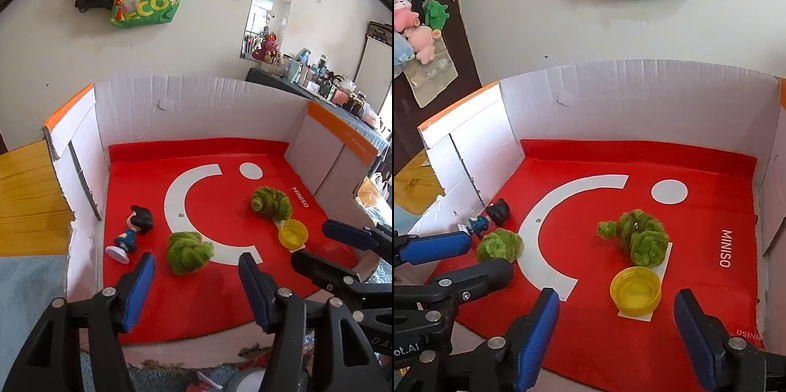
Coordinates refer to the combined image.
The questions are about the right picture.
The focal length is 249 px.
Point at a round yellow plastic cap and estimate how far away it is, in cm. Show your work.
Location: (636, 291)
Endpoints: (609, 292), (661, 292)
Span in the image = 661 - 609 = 52 px
Real span ≈ 3.0 cm
Distance = focal length × real span / span in the image = 249 × 3.0 / 52 = 14.4 cm
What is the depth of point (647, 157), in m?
0.24
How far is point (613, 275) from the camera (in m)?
0.17
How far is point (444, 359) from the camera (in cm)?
6.1
